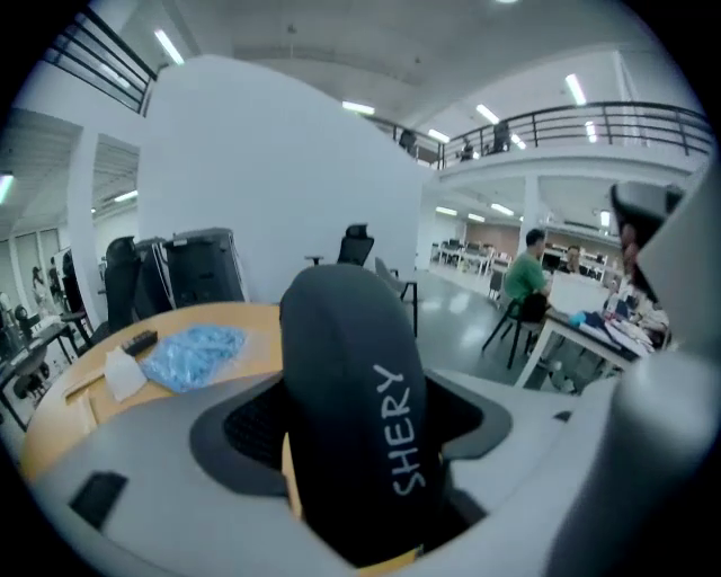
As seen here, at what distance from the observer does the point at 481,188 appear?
372.6cm

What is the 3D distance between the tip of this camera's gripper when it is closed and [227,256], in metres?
1.638

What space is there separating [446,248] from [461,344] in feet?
17.853

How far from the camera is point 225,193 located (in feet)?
4.623

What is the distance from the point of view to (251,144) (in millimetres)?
1320

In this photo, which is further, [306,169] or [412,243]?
[412,243]

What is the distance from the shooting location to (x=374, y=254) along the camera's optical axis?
7.604 ft

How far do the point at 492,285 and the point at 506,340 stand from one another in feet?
6.931

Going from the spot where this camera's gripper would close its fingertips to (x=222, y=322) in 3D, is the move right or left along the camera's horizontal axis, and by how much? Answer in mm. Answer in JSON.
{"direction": "left", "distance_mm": 479}

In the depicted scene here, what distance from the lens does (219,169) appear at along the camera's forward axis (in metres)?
1.283

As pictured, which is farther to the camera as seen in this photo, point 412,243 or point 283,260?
point 412,243

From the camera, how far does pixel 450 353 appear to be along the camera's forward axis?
1.454 meters

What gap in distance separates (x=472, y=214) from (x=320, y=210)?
256.22 inches

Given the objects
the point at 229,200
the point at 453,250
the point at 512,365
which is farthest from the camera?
the point at 453,250

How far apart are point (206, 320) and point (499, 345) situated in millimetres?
2391

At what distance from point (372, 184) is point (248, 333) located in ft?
7.198

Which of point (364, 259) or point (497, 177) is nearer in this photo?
point (364, 259)

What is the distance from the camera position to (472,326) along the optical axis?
6.324ft

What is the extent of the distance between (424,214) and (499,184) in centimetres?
237.4

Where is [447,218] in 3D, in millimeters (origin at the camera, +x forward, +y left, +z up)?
(6128, -3522, 2859)

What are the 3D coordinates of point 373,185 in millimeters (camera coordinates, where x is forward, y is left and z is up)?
(1992, -172, 1335)

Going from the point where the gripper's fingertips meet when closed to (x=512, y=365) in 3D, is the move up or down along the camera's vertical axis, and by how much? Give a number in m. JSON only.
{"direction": "down", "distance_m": 0.670}

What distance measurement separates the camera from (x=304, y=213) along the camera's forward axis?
1.820m

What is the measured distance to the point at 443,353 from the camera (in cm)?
145.8

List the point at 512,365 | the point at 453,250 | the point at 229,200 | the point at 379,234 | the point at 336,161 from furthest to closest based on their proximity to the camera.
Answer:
the point at 453,250 > the point at 379,234 > the point at 336,161 > the point at 229,200 > the point at 512,365

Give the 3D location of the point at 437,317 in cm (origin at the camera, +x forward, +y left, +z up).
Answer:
(215.0, -103.7, -37.7)

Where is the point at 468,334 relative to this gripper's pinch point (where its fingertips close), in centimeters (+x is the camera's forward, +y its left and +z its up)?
(164.8, -124.6, -47.1)
